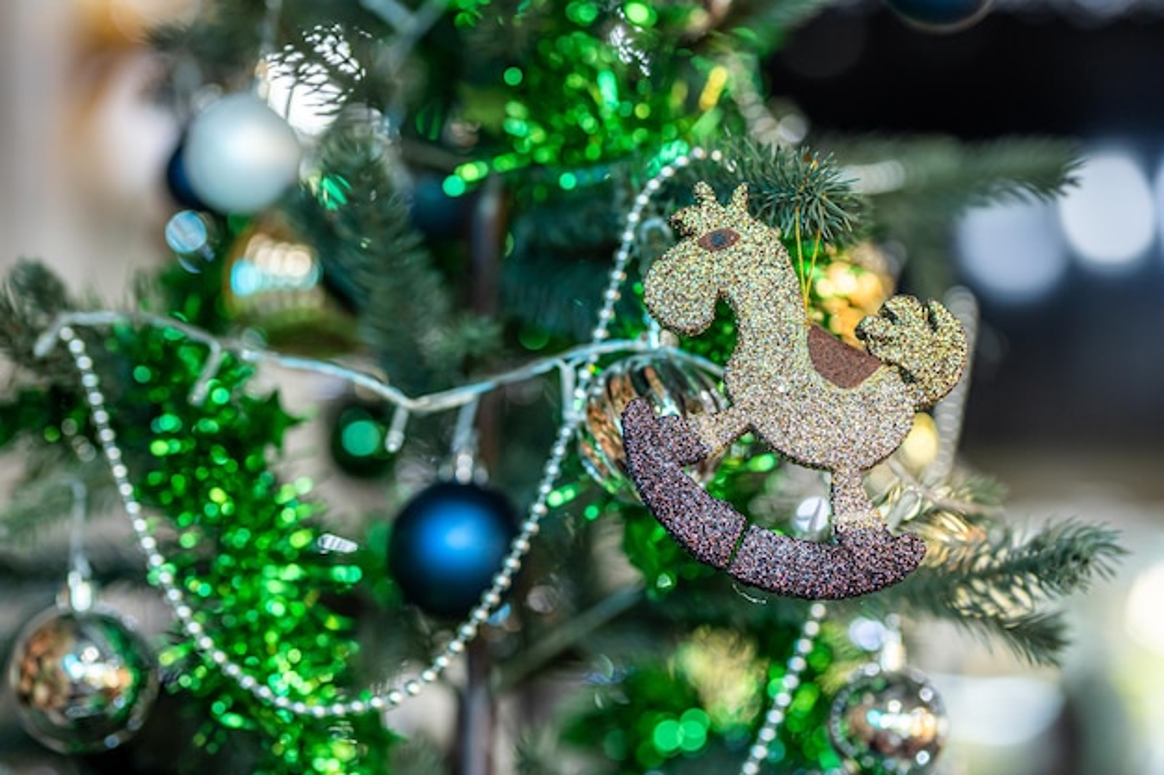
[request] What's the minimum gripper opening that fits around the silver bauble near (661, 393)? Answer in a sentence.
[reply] The width across the silver bauble near (661, 393) works out to 53 millimeters.
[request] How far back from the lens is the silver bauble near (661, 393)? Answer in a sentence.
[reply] Relative to the camera, the silver bauble near (661, 393) sits at a depth of 693 millimeters.
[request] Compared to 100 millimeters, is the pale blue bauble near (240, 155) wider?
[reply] nope
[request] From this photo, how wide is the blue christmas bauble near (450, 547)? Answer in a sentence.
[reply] The real-world width of the blue christmas bauble near (450, 547) is close to 52 millimeters.
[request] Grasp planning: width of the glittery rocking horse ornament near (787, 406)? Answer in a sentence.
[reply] For the glittery rocking horse ornament near (787, 406), the width is 111 millimeters.
